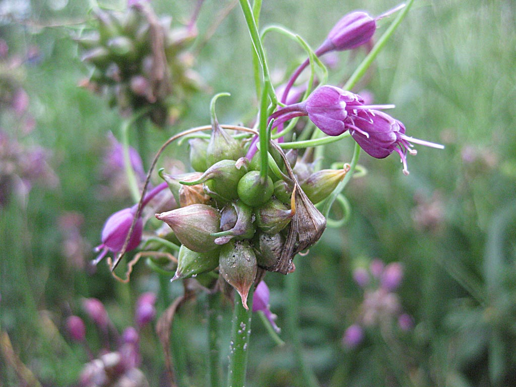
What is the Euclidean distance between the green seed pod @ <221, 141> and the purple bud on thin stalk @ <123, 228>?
20 mm

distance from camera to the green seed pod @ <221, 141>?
76 mm

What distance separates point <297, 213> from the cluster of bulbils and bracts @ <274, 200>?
4 mm

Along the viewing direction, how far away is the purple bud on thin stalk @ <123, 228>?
87 mm

